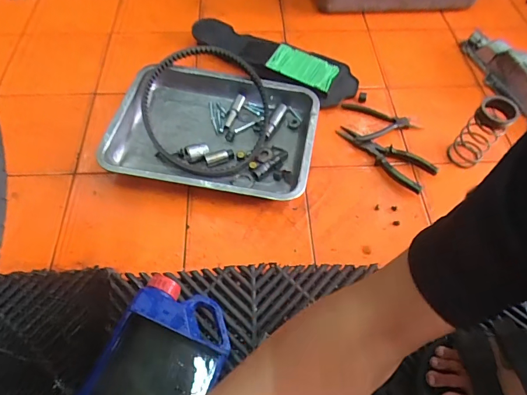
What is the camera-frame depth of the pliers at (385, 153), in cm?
69.4
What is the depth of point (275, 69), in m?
0.807
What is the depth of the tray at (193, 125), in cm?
70.9
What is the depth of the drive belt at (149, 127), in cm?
69.5
